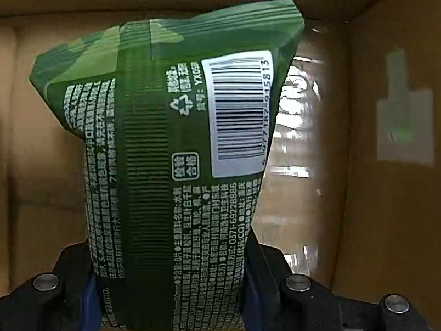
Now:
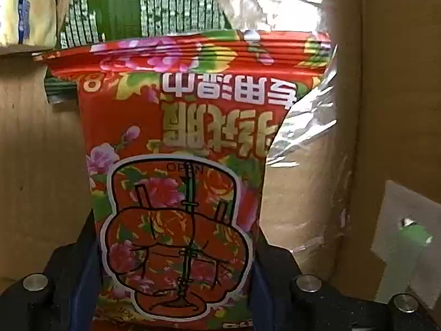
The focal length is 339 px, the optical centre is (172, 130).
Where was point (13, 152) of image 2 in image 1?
hidden
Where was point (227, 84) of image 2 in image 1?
hidden
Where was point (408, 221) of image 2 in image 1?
hidden
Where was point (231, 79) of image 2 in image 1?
hidden
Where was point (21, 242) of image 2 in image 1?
out of view
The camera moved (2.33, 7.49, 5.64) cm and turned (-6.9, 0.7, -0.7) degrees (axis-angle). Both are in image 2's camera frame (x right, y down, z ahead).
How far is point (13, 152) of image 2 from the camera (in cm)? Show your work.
Same point in image 1: hidden, so can't triangulate
Depth by eye ≈ 16.1 cm
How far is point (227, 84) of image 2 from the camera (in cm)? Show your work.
Same point in image 1: hidden, so can't triangulate
Depth by eye ≈ 7.8 cm
